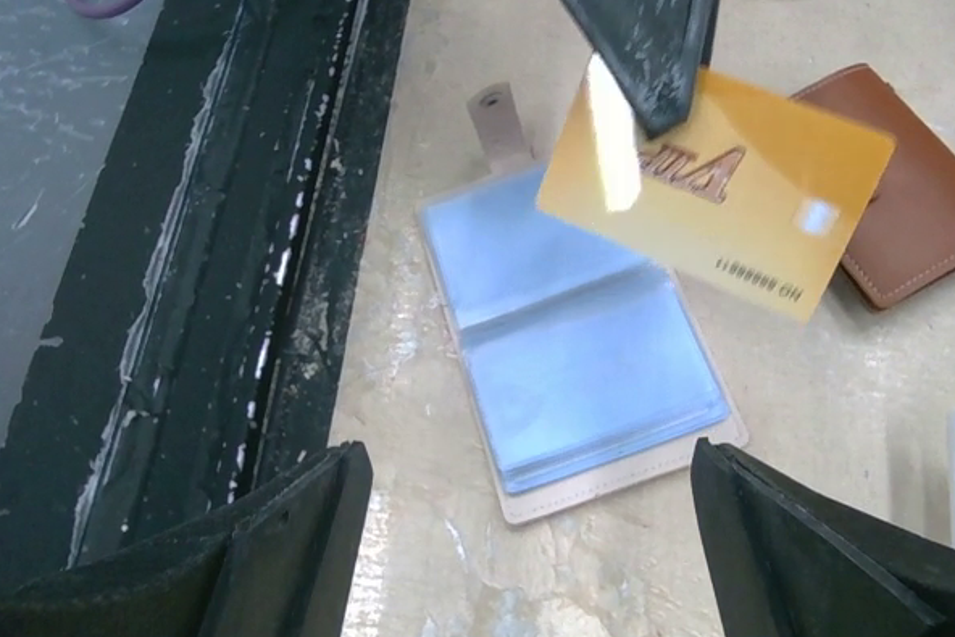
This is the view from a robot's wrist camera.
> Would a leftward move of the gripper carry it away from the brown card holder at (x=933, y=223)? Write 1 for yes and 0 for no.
1
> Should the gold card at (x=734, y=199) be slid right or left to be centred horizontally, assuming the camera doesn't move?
left
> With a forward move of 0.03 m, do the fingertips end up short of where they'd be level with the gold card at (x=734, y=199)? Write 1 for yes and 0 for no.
1
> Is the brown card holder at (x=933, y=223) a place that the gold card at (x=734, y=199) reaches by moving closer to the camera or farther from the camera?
farther
